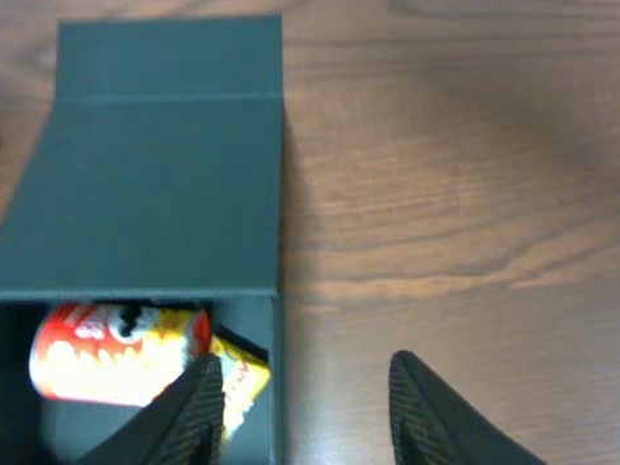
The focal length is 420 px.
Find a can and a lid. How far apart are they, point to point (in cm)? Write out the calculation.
Can: at (113, 350), depth: about 27.3 cm
Lid: at (141, 219), depth: about 29.5 cm
Gap in the image plane: about 8.6 cm
Depth gap = 29.5 - 27.3 = 2.2 cm
Total distance = sqrt(gap in the image plane^2 + depth gap^2) = sqrt(8.6^2 + 2.2^2) = 8.9 cm
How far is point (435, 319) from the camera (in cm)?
33.9
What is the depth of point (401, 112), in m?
0.359
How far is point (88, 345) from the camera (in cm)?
27.4
